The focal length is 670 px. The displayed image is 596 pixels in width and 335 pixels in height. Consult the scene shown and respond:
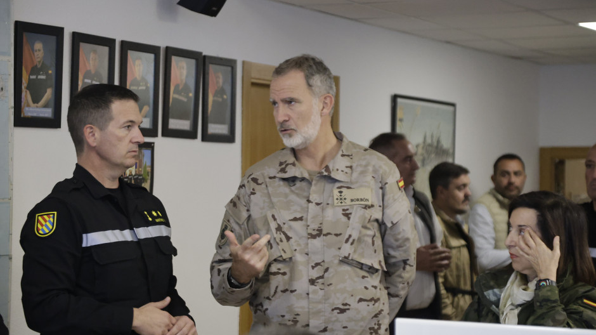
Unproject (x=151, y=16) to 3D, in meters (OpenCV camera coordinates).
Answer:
(-0.91, -0.94, 4.19)

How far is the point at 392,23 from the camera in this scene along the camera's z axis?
594 centimetres

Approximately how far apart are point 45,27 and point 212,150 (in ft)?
4.68

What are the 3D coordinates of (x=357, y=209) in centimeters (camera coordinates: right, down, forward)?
(21, 15, 241)

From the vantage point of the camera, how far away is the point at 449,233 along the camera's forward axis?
13.3 ft

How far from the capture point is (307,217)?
2.40m

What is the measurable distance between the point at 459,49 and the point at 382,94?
154 cm

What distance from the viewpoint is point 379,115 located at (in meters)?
6.14

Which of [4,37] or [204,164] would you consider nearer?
[4,37]

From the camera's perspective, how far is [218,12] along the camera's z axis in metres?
4.10

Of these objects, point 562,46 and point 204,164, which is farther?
point 562,46

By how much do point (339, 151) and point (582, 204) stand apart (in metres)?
1.58

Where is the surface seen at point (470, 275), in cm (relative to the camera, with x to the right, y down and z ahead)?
(106, 66, 412)

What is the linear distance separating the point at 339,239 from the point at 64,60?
2139mm

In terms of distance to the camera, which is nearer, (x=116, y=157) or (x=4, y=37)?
(x=116, y=157)

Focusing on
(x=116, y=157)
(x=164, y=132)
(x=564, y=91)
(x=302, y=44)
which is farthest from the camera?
(x=564, y=91)

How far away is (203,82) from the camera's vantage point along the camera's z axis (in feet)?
15.0

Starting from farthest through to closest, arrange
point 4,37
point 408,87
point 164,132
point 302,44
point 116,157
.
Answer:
1. point 408,87
2. point 302,44
3. point 164,132
4. point 4,37
5. point 116,157

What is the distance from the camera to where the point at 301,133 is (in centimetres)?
245

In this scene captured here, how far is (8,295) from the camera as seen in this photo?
321 centimetres

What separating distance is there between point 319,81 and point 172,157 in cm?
204

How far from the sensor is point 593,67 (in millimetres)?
8352

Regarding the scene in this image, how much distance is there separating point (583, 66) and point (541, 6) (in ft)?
12.0
